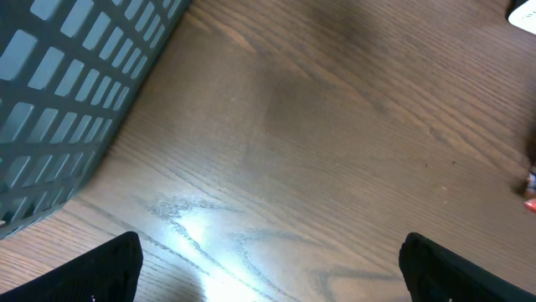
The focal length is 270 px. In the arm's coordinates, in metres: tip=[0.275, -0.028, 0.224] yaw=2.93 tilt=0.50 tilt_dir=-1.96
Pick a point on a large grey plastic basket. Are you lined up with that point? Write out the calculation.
Large grey plastic basket: pixel (80, 45)
Where the gripper would land: (249, 185)
Error right in the picture ~ -0.115 m
Error up in the picture ~ 0.104 m
Picture right, in the arm's axes = (cos(yaw), sin(yaw)) = (cos(2.93), sin(2.93)) = (-0.978, 0.210)
Picture up, in the arm's axes = (-sin(yaw), cos(yaw)) = (-0.210, -0.978)
Move = error right * picture right + error up * picture up = -0.115 * (-0.978, 0.210) + 0.104 * (-0.210, -0.978) = (0.091, -0.126) m
Goal = tip + move = (0.275, -0.028) + (0.091, -0.126) = (0.366, -0.154) m
Distance to move = sqrt(0.091**2 + (-0.126)**2) = 0.155 m
Lined up (within 0.02 m)? 0.155 >= 0.02, so no
